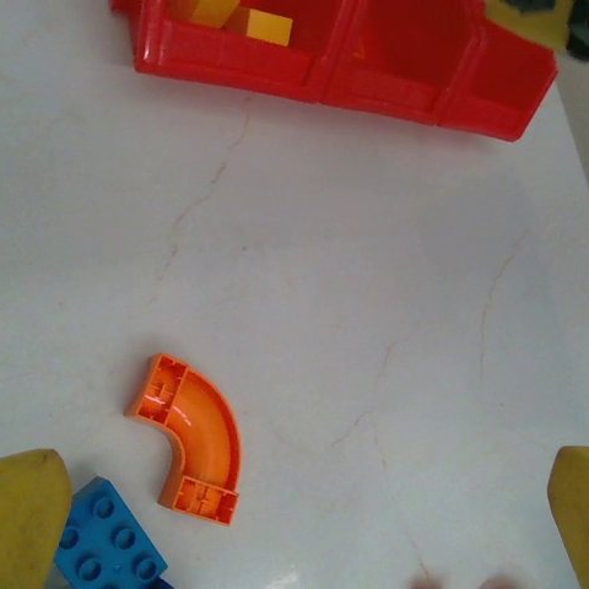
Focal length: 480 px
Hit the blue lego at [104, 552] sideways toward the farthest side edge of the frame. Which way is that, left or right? right
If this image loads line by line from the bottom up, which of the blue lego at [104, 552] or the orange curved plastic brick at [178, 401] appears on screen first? the blue lego
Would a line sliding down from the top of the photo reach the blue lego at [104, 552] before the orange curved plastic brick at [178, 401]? no
